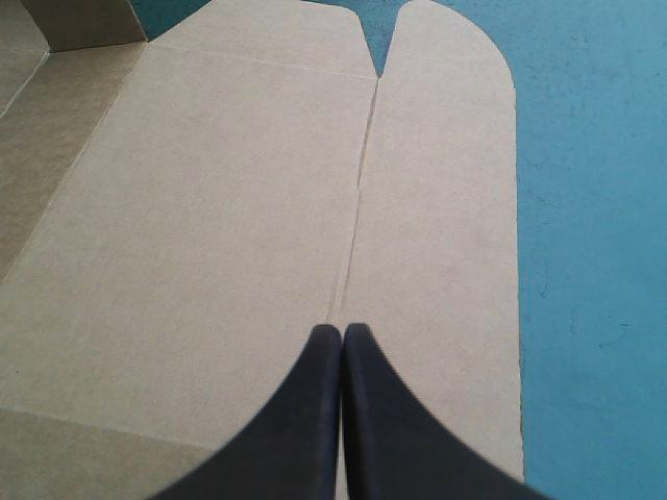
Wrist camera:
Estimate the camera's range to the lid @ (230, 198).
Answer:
330 millimeters
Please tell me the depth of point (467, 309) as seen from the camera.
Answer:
286 millimeters
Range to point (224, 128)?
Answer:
365 millimeters
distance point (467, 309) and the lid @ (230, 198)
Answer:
160 millimeters
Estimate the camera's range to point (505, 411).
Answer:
256 millimeters
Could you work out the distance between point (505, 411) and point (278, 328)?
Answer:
123 millimeters
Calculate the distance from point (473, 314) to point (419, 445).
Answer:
223 millimeters
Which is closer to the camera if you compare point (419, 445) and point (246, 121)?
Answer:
Point (419, 445)
